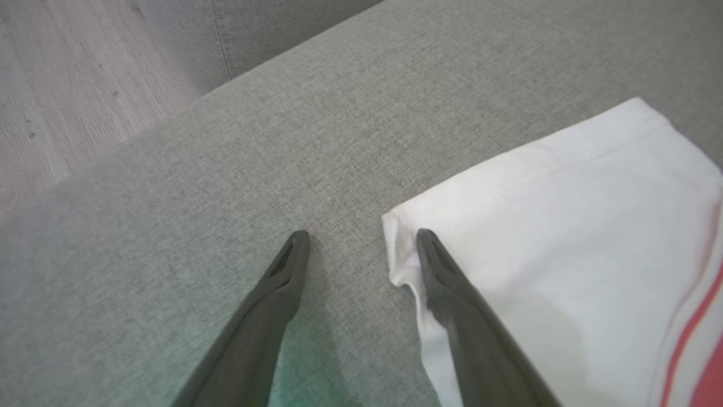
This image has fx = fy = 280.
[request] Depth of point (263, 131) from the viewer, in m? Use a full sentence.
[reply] Along the camera's viewing axis, point (263, 131) is 0.115 m out.
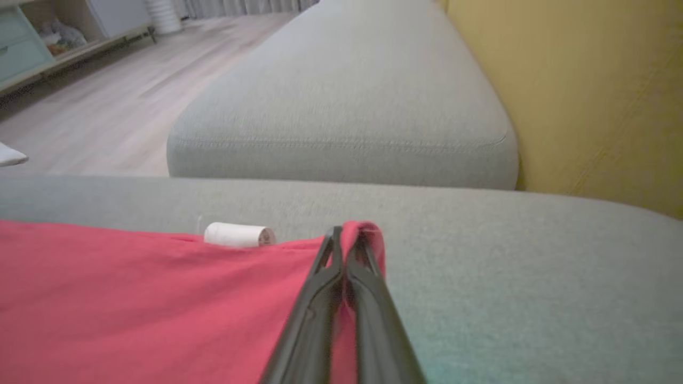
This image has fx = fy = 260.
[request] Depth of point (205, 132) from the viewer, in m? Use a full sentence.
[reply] Along the camera's viewing axis, point (205, 132) is 0.387 m out.
